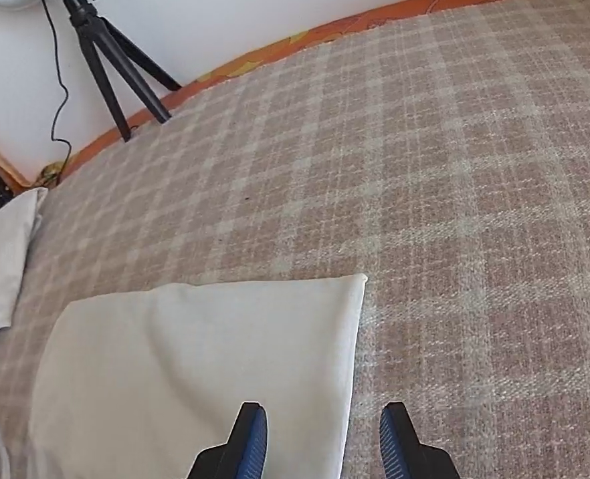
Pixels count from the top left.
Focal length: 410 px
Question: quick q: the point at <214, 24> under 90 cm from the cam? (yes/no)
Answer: yes

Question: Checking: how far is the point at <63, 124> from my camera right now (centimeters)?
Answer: 57.0 cm

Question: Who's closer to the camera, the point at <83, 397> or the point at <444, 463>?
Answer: the point at <444, 463>

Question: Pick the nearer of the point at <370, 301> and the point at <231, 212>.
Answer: the point at <370, 301>

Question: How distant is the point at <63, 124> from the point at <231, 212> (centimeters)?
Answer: 48.3 cm

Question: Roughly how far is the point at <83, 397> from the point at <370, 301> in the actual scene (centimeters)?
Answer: 18.4 cm

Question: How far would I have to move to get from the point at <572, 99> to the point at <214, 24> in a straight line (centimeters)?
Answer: 40.5 cm

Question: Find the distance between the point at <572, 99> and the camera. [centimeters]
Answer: 19.6 cm

